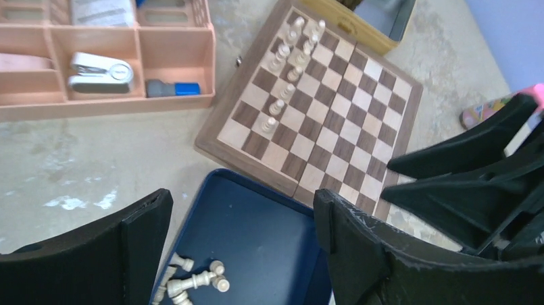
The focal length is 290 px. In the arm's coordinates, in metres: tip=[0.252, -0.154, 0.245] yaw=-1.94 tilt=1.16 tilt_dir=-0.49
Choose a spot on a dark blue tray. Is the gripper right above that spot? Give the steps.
Dark blue tray: at (248, 229)
Going straight down, the gripper lands at: (201, 220)
Gap right in the image: about 0.060 m
Gap up in the image: about -0.009 m
Image right, in the arm's axes = (cos(yaw), sin(yaw)) = (cos(-1.94), sin(-1.94)) = (-0.361, -0.933)
Image up, in the arm's axes = (-sin(yaw), cos(yaw)) = (0.933, -0.361)
Move = gap right * image right + gap up * image up = 0.060 * (-0.361, -0.933) + (-0.009) * (0.933, -0.361) = (-0.030, -0.053) m
Target = tip + move = (0.252, -0.154) + (-0.030, -0.053) = (0.222, -0.207) m
Length of the move = sqrt((-0.030)^2 + (-0.053)^2) = 0.061 m
Lined up (within 0.02 m)? 0.061 >= 0.02, so no
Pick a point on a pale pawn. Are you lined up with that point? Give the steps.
Pale pawn: at (276, 106)
Going straight down, the gripper lands at: (201, 220)
Gap right in the image: about 0.081 m
Gap up in the image: about 0.144 m
Image right, in the arm's axes = (cos(yaw), sin(yaw)) = (cos(-1.94), sin(-1.94)) = (-0.361, -0.933)
Image up, in the arm's axes = (-sin(yaw), cos(yaw)) = (0.933, -0.361)
Move = gap right * image right + gap up * image up = 0.081 * (-0.361, -0.933) + 0.144 * (0.933, -0.361) = (0.105, -0.128) m
Target = tip + move = (0.252, -0.154) + (0.105, -0.128) = (0.357, -0.282) m
Length of the move = sqrt(0.105^2 + (-0.128)^2) = 0.166 m
Lined up (within 0.02 m)? 0.166 >= 0.02, so no
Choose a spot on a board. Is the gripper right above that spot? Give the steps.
Board: at (342, 131)
Going straight down, the gripper lands at: (201, 220)
Gap right in the image: about 0.191 m
Gap up in the image: about 0.130 m
Image right, in the arm's axes = (cos(yaw), sin(yaw)) = (cos(-1.94), sin(-1.94)) = (-0.361, -0.933)
Image up, in the arm's axes = (-sin(yaw), cos(yaw)) = (0.933, -0.361)
Move = gap right * image right + gap up * image up = 0.191 * (-0.361, -0.933) + 0.130 * (0.933, -0.361) = (0.052, -0.225) m
Target = tip + move = (0.252, -0.154) + (0.052, -0.225) = (0.304, -0.379) m
Length of the move = sqrt(0.052^2 + (-0.225)^2) = 0.231 m
Lined up (within 0.02 m)? 0.231 >= 0.02, so no
